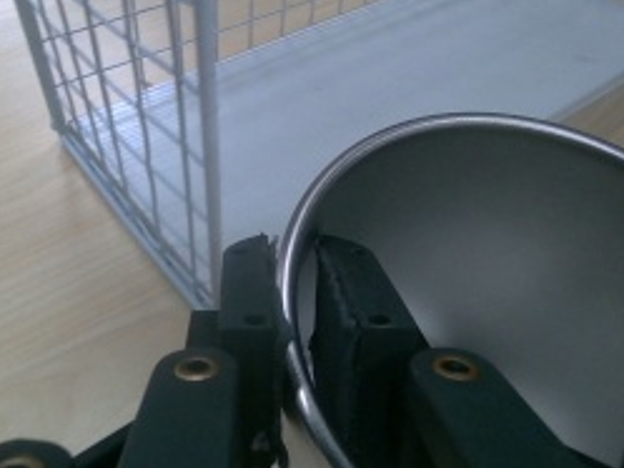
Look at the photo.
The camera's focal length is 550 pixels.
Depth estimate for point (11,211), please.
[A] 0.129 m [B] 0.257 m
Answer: [B] 0.257 m
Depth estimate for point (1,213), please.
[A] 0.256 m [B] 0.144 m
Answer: [A] 0.256 m
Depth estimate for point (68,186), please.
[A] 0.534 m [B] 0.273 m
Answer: [B] 0.273 m
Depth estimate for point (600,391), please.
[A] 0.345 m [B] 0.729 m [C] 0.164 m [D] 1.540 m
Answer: [C] 0.164 m
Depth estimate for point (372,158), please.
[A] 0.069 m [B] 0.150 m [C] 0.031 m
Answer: [B] 0.150 m
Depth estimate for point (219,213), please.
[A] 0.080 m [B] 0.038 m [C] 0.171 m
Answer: [C] 0.171 m
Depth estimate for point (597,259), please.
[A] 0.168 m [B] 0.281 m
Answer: [A] 0.168 m
